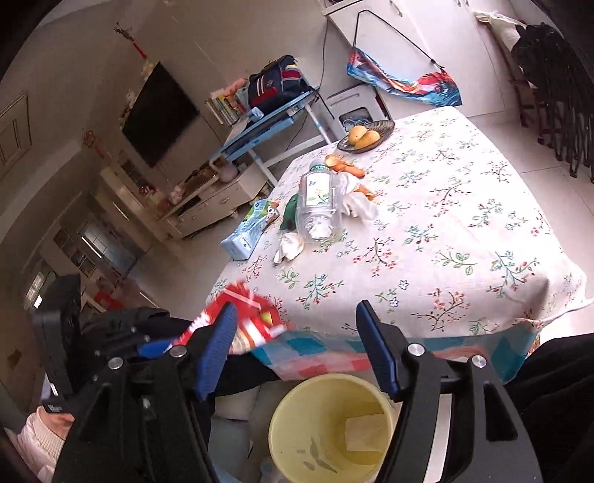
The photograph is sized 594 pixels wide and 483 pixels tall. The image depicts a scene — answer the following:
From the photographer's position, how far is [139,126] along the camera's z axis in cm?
181.8

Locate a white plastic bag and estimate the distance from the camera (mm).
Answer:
(356, 198), 267 mm

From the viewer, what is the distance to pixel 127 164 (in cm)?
245.1

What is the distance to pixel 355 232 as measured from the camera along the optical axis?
0.935 feet

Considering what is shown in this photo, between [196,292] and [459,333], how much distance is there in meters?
1.593

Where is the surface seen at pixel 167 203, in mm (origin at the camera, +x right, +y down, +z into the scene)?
(-1581, -562, 2428)

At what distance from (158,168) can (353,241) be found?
292.0 cm

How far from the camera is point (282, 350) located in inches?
14.87

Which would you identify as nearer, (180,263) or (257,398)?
(257,398)

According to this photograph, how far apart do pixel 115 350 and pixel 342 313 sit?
24.1cm

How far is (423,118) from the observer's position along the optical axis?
15.81 inches

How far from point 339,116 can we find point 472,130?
111.8 centimetres

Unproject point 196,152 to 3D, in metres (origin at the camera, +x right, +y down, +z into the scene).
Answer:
(-1.018, -0.987, 2.019)

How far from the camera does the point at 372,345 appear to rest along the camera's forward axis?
86 mm

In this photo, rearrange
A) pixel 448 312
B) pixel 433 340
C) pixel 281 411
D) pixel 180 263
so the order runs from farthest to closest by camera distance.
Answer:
pixel 180 263 → pixel 281 411 → pixel 433 340 → pixel 448 312

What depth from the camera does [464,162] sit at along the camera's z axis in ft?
0.791

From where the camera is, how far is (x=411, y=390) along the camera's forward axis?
5.5 cm

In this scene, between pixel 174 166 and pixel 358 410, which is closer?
pixel 358 410
